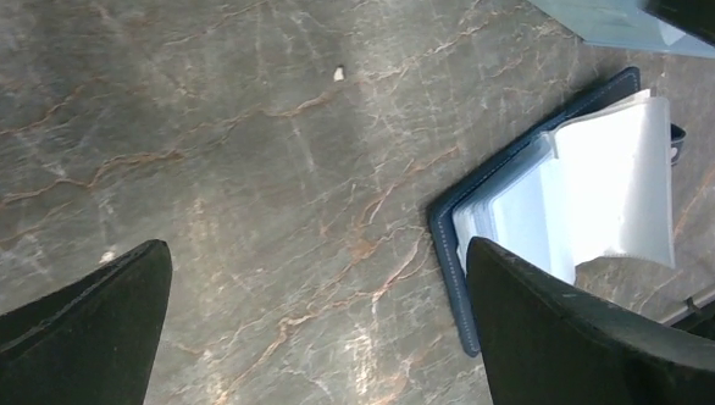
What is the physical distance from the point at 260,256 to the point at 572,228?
0.608 ft

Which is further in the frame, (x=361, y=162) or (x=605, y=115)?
(x=605, y=115)

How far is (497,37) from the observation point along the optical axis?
247 millimetres

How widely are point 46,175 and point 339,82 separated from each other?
10.8 cm

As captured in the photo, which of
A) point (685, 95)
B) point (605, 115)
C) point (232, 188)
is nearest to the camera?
point (232, 188)

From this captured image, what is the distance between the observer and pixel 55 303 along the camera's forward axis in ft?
0.31

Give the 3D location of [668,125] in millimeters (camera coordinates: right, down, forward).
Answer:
(154, -39, 270)

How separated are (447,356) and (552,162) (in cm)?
11.7

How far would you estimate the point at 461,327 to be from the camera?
0.945ft

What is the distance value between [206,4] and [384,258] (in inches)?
5.29

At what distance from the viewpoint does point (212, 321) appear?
20.3 centimetres

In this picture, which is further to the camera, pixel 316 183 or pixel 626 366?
pixel 316 183

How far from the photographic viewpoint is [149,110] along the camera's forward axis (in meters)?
0.17

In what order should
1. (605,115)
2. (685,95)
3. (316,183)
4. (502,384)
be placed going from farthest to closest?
(685,95) > (605,115) > (316,183) > (502,384)

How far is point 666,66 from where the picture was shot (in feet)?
1.11

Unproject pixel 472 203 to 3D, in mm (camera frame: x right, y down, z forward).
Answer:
(53, 0, 251)

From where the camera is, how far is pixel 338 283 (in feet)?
0.77

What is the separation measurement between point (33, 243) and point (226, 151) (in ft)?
0.22

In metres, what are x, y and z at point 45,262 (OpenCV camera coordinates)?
(-0.099, 0.019, 0.161)

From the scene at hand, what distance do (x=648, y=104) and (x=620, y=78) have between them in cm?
2.5

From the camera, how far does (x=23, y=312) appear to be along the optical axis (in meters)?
0.09

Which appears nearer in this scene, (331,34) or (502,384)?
(502,384)

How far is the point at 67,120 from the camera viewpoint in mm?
153
